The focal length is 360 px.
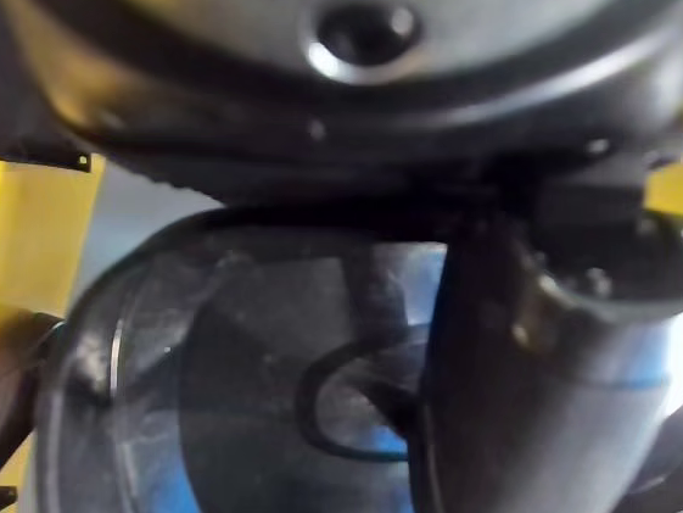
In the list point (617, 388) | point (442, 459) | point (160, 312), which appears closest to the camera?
point (617, 388)

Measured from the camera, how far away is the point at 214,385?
0.310 feet

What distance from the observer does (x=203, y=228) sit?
0.070 m

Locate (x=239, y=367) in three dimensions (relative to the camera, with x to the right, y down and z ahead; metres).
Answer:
(-0.026, 0.028, 0.093)

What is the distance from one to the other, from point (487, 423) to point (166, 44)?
0.066 m

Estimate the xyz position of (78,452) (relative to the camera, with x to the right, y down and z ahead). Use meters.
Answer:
(-0.057, 0.043, 0.080)

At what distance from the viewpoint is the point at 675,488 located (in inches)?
4.66

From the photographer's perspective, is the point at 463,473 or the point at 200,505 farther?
the point at 200,505

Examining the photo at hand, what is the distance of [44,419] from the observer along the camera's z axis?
75 mm

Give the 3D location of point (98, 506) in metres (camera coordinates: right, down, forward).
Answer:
(-0.057, 0.058, 0.084)

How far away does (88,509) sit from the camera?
0.082 meters

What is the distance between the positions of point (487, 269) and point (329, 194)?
0.102 feet

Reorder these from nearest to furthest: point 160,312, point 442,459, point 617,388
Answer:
point 617,388 < point 442,459 < point 160,312

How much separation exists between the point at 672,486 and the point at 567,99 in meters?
0.157

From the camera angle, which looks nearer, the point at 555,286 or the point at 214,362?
the point at 555,286

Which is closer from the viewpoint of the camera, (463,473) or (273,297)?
(463,473)

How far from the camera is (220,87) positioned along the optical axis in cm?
4.9

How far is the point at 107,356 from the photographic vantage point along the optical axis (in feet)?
0.271

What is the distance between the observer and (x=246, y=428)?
0.098 m

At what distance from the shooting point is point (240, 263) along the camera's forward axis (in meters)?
0.080

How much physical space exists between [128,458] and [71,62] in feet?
0.287

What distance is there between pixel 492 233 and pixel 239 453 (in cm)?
9.0
